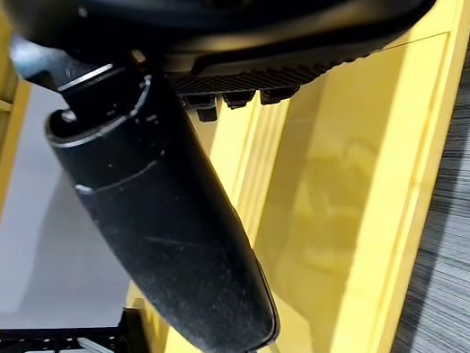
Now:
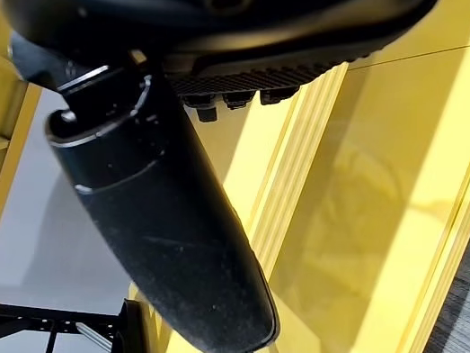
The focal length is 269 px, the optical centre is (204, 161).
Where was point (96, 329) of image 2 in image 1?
[98, 341]
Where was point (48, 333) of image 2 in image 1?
[52, 352]
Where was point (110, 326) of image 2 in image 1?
[111, 338]
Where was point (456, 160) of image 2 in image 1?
[407, 145]
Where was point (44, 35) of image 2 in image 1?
on the gripper
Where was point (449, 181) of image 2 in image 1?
[403, 164]
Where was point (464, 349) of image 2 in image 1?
[438, 314]
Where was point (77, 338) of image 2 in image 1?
out of view
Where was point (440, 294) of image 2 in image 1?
[407, 265]
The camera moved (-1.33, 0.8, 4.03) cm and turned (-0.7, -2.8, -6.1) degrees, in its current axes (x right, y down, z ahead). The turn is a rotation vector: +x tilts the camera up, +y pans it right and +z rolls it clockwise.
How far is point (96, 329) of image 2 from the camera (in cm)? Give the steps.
In image 1: (98, 341)
Lens distortion: small
With the camera's turn undone = (98, 341) rotated by (0.7, 2.8, 6.1) degrees = (96, 322)
Disparity in y = 322 - 329 = -7 px, too small to triangulate
Depth by eye ≈ 70.7 cm
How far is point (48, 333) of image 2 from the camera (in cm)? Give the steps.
In image 1: (52, 352)
Lens distortion: small
With the camera's turn undone = (52, 352) rotated by (0.7, 2.8, 6.1) degrees = (52, 326)
Disparity in y = 326 - 333 = -7 px, too small to triangulate
Depth by eye ≈ 69.2 cm
